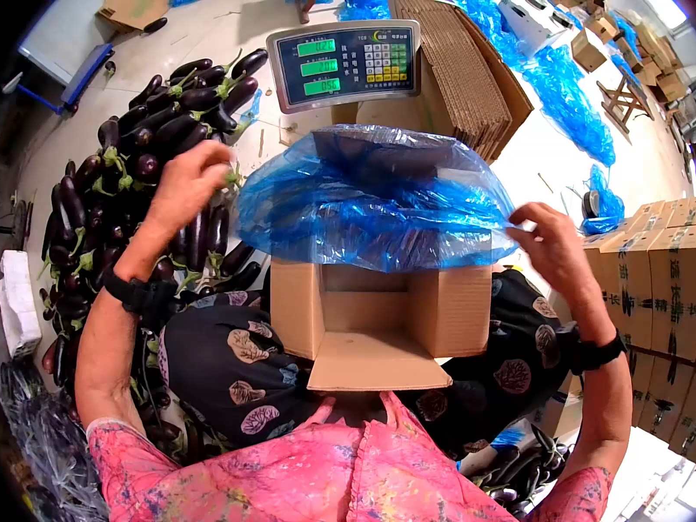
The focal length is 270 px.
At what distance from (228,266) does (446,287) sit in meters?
0.495

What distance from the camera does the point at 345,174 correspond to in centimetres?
38.0

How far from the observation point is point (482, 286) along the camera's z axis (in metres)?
0.359

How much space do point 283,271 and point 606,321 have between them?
1.405 feet

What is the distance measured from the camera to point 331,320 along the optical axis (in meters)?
0.566

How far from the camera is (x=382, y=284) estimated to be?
0.581m

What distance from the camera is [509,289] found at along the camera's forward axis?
40.2 cm

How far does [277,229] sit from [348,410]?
0.980 feet

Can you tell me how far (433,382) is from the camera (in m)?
0.287

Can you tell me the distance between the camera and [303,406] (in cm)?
33.0

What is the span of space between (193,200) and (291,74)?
0.257 meters

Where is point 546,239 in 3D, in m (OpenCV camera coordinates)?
(0.212, -0.025, 0.229)

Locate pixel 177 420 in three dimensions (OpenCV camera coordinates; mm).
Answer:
(-591, 533, 650)

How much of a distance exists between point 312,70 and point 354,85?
0.073 metres

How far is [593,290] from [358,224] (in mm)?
312

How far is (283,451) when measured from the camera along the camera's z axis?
0.738 ft

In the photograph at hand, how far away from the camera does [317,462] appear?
21.0 cm

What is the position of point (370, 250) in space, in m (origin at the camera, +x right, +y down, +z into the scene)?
(0.031, -0.015, 0.373)
